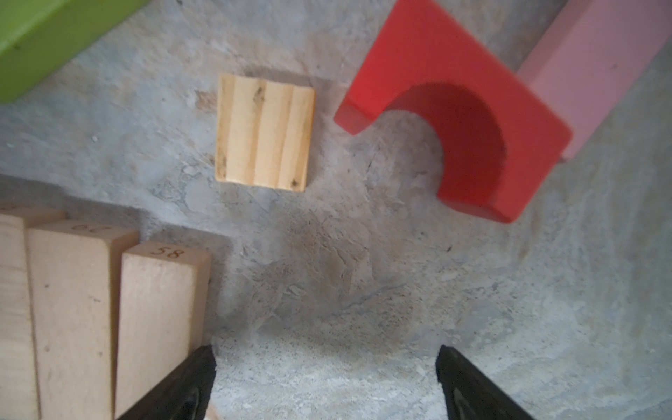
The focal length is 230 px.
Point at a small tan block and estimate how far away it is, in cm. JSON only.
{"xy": [264, 111], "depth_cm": 7.3}
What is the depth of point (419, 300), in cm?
10.7
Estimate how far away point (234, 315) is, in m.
0.101
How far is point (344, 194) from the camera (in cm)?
9.4
